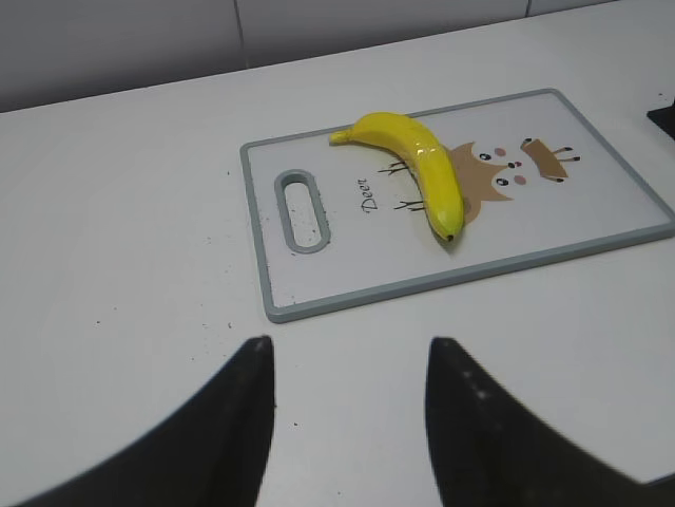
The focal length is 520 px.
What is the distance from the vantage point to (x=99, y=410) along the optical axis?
362 millimetres

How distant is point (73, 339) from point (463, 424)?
38.6cm

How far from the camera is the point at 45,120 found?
1.949 feet

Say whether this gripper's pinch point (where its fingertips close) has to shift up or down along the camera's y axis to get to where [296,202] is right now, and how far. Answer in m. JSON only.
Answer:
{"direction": "up", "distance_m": 0.065}

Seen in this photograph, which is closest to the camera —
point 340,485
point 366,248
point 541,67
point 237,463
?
point 237,463

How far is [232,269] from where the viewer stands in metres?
0.438

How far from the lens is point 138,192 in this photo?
1.662 feet

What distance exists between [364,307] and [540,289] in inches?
5.49

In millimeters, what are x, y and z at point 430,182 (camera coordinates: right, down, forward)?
(80, -45, 447)

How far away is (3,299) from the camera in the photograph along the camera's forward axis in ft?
1.409

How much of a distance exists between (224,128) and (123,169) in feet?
0.369

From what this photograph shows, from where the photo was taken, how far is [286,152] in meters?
0.529

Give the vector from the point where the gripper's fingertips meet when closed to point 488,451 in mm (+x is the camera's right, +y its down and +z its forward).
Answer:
(19, -4, -45)

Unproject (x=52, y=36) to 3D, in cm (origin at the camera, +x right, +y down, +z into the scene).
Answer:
(-33.0, -22.9, 60.6)

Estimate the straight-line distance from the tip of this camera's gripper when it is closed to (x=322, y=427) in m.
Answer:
0.245

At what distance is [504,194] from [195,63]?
427 millimetres

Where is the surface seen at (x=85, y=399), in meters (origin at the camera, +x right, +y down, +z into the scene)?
(-0.177, 0.116, 0.367)

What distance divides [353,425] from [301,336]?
7.8cm

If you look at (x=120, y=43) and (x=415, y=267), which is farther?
(x=120, y=43)

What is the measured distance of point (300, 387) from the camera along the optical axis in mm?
366

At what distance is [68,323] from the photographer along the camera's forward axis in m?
0.410

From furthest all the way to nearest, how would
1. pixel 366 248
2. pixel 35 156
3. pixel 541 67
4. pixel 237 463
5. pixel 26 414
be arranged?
pixel 541 67 → pixel 35 156 → pixel 366 248 → pixel 26 414 → pixel 237 463

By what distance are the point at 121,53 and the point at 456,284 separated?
0.495 m

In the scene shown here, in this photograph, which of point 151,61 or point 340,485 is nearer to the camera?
point 340,485

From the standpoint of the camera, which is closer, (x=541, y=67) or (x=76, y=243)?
(x=76, y=243)

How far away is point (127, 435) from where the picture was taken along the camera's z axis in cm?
34.9

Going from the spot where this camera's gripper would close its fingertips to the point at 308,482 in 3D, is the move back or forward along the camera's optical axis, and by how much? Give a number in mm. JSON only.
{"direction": "forward", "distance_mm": 205}
